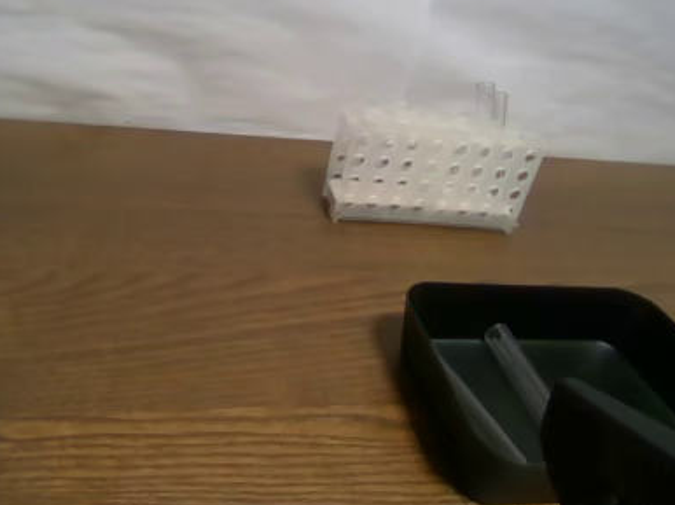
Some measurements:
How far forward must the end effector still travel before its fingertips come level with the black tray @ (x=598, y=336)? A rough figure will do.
26 cm.
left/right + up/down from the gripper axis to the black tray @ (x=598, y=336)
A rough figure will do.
Right 22 cm, then down 19 cm.
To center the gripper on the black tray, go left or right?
Right.
